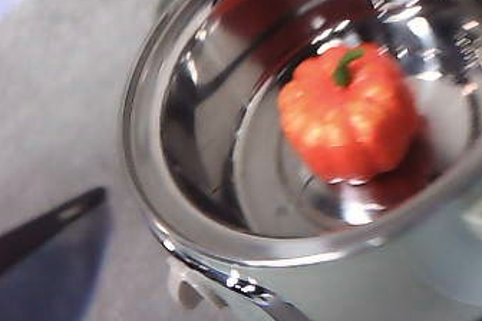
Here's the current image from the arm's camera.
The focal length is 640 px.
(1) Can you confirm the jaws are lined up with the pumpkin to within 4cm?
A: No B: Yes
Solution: A
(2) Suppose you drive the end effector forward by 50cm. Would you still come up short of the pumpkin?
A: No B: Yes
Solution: A
